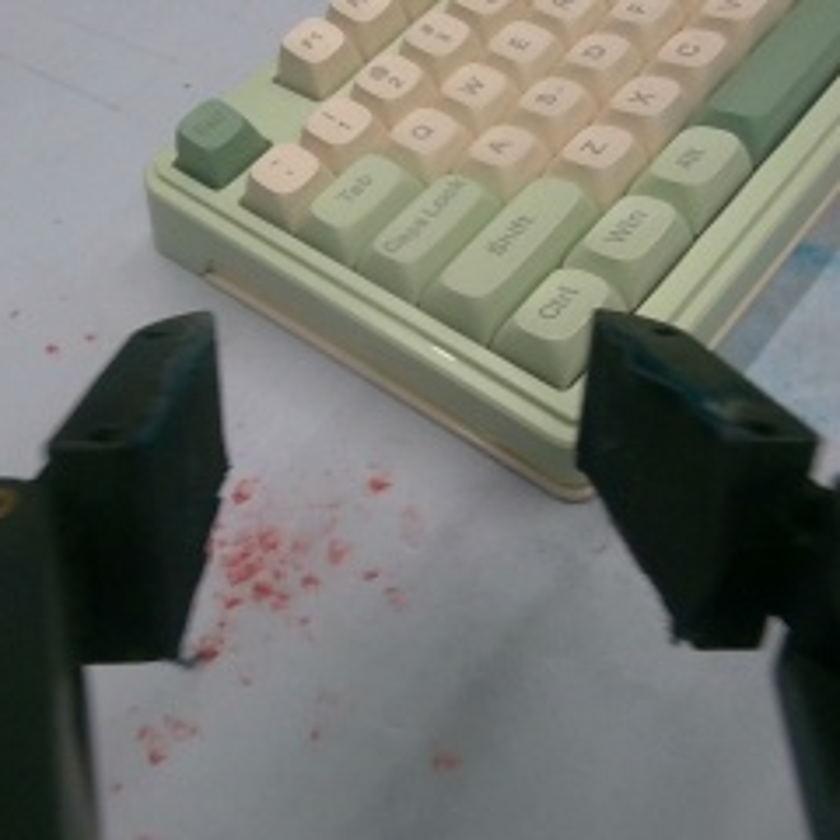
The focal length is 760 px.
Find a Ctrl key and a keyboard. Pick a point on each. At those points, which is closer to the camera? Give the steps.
Ctrl key: at (540, 341), depth ≈ 14.3 cm
Keyboard: at (484, 166), depth ≈ 17.0 cm
Compare the depths: 14.3 < 17.0
Closer: Ctrl key
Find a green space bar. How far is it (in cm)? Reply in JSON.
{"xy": [803, 50], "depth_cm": 16.9}
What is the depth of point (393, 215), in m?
0.17
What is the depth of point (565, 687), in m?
0.14
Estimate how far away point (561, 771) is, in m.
0.13
